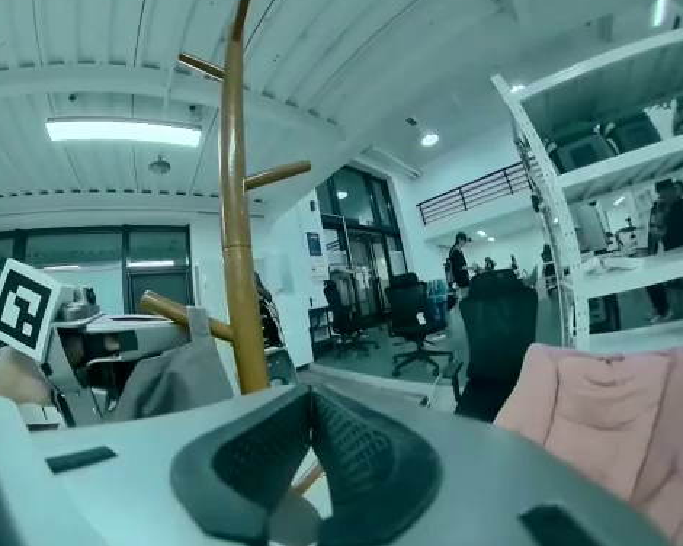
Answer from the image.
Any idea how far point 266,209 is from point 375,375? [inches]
107.8
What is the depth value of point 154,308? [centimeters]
14.9
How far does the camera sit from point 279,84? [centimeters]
135.4
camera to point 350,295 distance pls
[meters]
4.004
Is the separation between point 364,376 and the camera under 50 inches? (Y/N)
N.
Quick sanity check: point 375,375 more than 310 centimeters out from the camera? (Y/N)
N.
